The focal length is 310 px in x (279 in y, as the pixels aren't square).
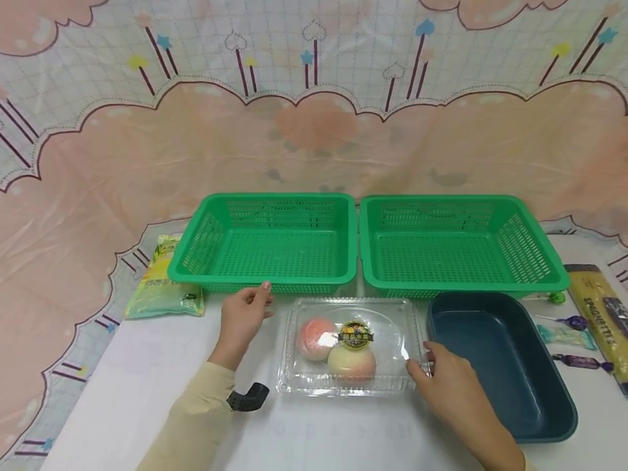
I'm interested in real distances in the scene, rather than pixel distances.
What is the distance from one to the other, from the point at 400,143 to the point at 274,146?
0.244 m

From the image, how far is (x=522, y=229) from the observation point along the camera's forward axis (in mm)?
622

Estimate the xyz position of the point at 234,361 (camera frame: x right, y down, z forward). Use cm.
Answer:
(-11.2, 19.7, 44.8)

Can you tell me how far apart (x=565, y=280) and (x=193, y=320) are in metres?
0.664

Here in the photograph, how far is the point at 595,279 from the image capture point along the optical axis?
1.916 feet

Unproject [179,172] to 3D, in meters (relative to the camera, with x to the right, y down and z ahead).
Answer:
(-0.277, -0.145, 0.658)

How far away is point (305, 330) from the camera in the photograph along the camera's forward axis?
1.690 feet

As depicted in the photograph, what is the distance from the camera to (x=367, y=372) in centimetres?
48.6

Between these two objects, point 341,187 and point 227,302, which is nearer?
point 227,302

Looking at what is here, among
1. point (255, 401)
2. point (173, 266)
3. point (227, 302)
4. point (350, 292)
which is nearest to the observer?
point (255, 401)

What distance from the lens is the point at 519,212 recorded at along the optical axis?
635 mm

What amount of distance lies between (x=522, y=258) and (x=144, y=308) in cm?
75.6

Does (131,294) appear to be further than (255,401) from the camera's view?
Yes

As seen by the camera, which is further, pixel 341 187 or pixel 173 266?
pixel 341 187

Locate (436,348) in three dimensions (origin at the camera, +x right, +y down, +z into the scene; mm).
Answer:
(176, 179, 443)

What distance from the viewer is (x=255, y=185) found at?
2.341ft

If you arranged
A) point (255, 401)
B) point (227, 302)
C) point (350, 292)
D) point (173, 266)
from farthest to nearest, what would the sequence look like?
point (350, 292) → point (173, 266) → point (227, 302) → point (255, 401)

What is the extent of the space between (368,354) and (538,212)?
52.9 cm

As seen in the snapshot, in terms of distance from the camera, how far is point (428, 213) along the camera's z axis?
2.324 feet

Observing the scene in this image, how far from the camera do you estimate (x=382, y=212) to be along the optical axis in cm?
72.4

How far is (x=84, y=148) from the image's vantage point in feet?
1.747

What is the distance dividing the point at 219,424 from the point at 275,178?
0.501 metres

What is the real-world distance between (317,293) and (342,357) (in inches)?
7.12
